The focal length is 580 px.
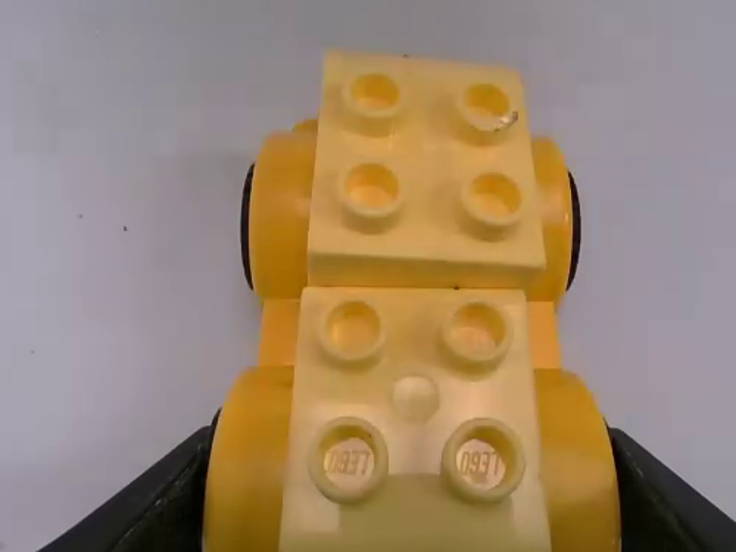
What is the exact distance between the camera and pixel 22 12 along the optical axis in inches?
6.59

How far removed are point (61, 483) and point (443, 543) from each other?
7.8 cm

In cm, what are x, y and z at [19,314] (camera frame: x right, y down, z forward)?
(-7.3, 0.8, 12.5)

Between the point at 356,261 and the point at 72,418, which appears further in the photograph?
the point at 72,418

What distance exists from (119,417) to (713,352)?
12.1 centimetres

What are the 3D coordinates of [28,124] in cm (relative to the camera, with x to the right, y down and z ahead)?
(-8.6, -3.9, 14.8)

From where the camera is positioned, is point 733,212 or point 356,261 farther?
point 733,212

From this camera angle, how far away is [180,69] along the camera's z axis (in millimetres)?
156

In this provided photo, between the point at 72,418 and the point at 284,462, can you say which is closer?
the point at 284,462

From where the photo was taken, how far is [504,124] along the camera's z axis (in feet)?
0.285

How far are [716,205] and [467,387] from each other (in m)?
0.097

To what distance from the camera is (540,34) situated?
16.0cm

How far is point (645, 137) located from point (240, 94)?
10.6 centimetres

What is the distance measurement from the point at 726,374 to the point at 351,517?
0.292 feet

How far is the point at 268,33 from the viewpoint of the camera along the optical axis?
16.2 cm

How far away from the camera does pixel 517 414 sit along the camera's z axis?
74 mm

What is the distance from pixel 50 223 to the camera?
0.443 feet

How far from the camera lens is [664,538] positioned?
2.34 inches

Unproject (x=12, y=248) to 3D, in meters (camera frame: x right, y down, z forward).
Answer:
(-0.079, -0.006, 0.132)

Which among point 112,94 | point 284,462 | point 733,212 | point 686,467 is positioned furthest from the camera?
point 112,94

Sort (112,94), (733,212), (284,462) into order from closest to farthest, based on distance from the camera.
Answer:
(284,462) < (733,212) < (112,94)

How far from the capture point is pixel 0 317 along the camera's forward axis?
12.5 cm

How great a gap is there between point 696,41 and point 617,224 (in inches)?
2.84
